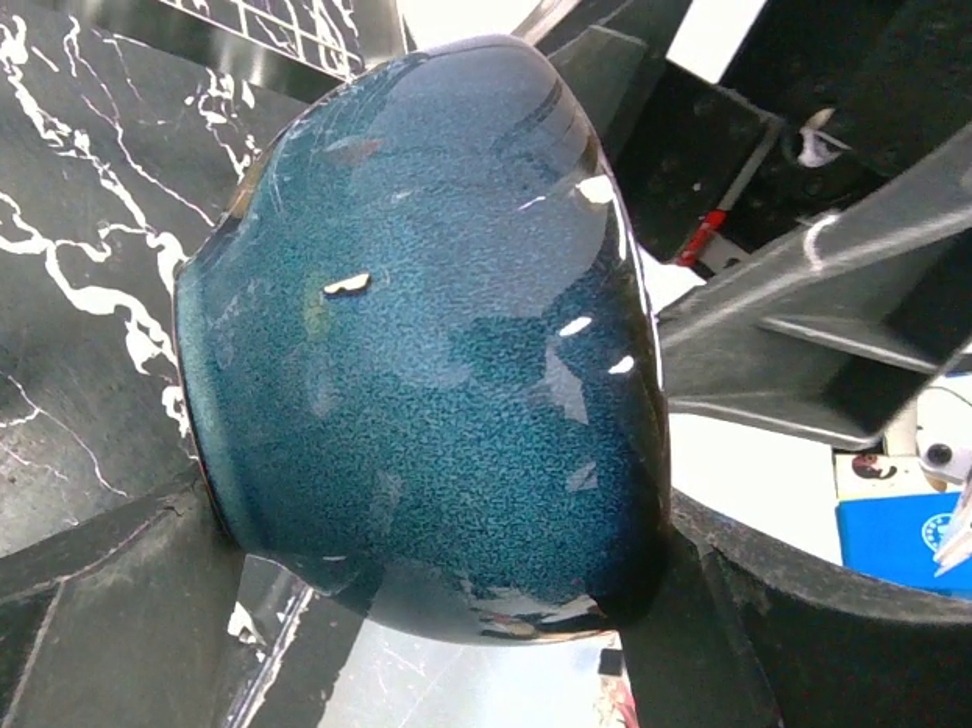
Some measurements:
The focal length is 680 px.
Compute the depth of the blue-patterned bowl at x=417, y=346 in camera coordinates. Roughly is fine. 9cm
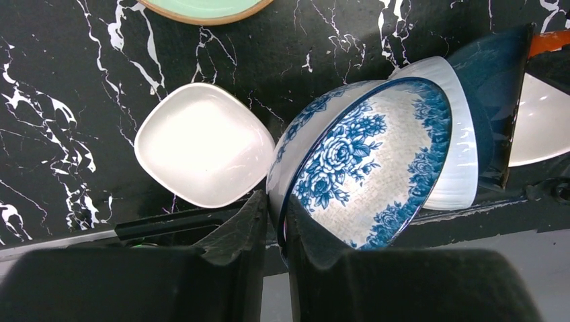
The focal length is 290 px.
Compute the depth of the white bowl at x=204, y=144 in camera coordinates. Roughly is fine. 27cm
